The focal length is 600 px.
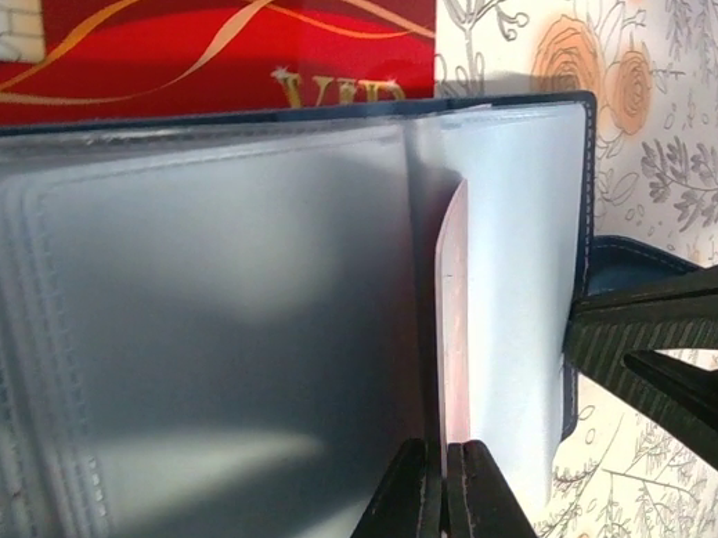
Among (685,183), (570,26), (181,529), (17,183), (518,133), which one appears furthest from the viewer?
(685,183)

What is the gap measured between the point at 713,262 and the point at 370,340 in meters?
0.23

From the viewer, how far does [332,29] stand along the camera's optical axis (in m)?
0.10

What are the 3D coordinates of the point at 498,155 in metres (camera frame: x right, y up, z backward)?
(0.030, 0.024, -0.124)

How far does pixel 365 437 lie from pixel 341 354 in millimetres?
17

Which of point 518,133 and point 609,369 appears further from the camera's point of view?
point 609,369

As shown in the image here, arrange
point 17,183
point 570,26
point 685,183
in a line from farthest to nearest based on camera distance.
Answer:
point 685,183 > point 570,26 > point 17,183

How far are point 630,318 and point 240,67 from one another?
114 mm

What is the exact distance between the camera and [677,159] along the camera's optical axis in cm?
21.4

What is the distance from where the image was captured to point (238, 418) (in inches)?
3.51

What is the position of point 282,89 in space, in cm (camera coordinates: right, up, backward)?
(-1.2, 2.9, -9.6)

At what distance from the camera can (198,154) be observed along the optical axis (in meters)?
0.08

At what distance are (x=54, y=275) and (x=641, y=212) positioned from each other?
18.6cm

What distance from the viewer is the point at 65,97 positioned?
3.03 inches

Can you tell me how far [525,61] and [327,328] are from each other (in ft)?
0.28

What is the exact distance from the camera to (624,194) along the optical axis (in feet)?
0.62

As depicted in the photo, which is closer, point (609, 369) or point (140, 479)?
point (140, 479)

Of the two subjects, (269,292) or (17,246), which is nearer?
(17,246)

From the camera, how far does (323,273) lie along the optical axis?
0.313 ft

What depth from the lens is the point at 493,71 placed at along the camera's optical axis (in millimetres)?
132

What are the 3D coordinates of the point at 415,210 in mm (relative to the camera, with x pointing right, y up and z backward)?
(10, 10, -107)

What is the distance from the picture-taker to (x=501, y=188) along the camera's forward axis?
12.6cm

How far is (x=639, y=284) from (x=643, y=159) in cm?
4.8
